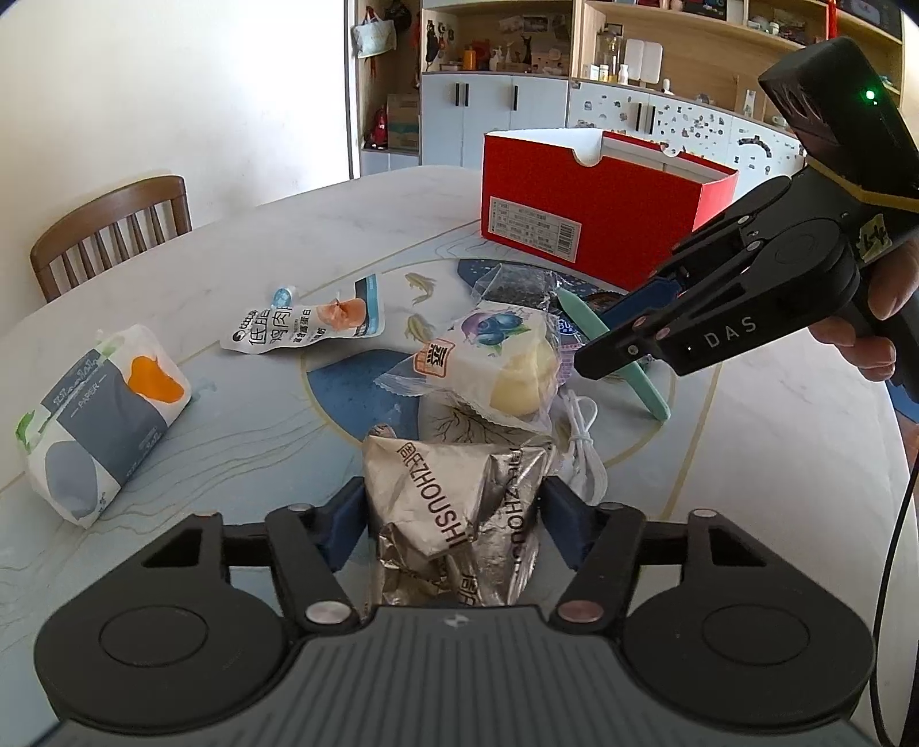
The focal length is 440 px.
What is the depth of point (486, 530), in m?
0.118
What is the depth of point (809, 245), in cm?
10.3
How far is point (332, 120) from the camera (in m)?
1.160
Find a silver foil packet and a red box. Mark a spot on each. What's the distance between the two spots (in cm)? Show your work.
Silver foil packet: at (451, 509), depth ≈ 11.8 cm
Red box: at (601, 203), depth ≈ 31.8 cm
Gap in the image plane ≈ 21.8 cm
Depth gap = 31.8 - 11.8 = 20.0 cm
Distance = √(gap in the image plane² + depth gap²) = √(21.8² + 20.0²) = 29.6 cm
